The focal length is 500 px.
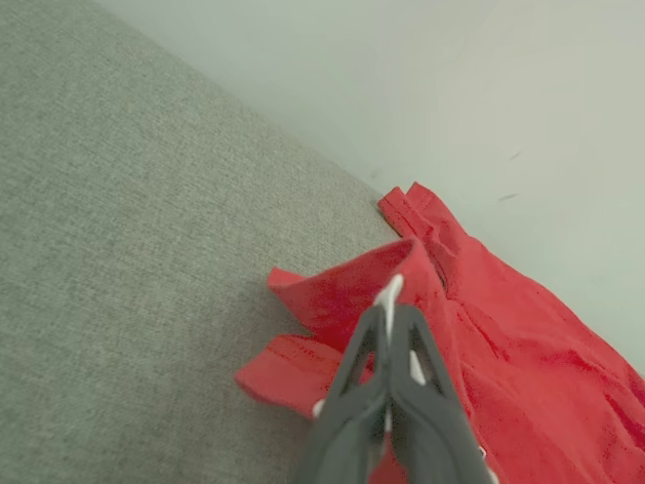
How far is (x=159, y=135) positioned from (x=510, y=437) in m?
0.19

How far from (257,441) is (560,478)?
135mm

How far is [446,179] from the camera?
0.47 metres

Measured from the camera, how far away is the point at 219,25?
38.8 centimetres

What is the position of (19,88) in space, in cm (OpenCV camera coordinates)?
(-10.2, -5.2, 18.2)

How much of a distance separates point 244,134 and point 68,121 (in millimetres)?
84

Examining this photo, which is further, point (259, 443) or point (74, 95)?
point (74, 95)

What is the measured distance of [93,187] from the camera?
0.567ft

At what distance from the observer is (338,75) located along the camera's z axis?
1.336 feet

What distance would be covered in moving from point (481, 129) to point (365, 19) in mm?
136

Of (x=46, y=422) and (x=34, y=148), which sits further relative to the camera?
(x=34, y=148)

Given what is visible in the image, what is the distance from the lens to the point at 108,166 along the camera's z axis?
183 millimetres

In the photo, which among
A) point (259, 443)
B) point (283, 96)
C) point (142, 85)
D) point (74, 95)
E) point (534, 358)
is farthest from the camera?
point (283, 96)

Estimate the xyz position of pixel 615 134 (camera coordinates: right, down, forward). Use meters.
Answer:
(0.262, -0.097, 0.427)

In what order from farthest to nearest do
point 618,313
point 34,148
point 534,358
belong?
point 618,313
point 534,358
point 34,148

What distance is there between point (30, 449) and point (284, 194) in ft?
0.49

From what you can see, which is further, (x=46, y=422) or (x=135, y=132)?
(x=135, y=132)

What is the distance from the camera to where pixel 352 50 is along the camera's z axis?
393 millimetres

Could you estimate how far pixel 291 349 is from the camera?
169 millimetres

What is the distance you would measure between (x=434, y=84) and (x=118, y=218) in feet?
1.01

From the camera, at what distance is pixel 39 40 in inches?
8.11

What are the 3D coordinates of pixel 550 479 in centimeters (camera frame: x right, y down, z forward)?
(9.5, 10.0, 19.7)

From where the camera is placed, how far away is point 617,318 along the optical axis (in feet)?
1.93
